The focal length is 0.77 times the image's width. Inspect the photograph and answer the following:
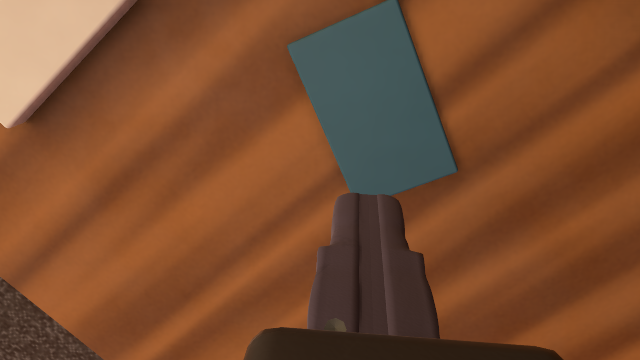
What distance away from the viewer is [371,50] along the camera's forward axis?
0.230 metres

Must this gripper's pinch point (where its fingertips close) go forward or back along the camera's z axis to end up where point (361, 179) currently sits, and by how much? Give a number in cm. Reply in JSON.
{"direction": "forward", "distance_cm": 8.5}

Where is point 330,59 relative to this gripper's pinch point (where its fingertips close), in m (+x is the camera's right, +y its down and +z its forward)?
(-0.011, -0.069, 0.065)

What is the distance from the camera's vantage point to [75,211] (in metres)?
0.275

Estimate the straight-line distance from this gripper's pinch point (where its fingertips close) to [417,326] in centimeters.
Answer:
7.0

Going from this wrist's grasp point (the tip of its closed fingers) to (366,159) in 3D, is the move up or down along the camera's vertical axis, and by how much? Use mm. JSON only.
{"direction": "up", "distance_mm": 23}

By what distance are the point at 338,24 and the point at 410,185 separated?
0.087 metres

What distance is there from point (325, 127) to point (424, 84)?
5.2cm

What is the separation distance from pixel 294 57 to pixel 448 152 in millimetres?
88

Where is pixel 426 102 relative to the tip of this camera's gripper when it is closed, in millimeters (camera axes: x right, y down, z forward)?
(35, -49, 69)

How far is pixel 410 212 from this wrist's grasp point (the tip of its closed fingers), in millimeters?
98

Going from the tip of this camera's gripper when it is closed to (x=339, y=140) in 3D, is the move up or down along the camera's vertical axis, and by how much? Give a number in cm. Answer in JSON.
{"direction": "up", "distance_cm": 3.2}

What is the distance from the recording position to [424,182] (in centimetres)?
25.1

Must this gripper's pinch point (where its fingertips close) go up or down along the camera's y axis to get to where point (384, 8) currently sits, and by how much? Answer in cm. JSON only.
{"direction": "up", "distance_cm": 9.0}

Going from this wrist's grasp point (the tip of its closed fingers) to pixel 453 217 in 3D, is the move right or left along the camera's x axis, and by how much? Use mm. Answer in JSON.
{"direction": "right", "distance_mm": 54}

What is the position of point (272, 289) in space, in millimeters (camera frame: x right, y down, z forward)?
(-27, 63, 284)

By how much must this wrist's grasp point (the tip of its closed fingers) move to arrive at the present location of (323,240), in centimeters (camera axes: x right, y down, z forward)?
(-1.4, 2.1, 10.2)

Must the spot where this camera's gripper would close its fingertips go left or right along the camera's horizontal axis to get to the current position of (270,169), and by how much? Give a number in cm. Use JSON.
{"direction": "left", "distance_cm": 4.2}

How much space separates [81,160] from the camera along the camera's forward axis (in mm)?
264

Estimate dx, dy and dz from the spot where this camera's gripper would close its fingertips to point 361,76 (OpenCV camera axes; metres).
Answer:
(0.004, -0.061, 0.067)
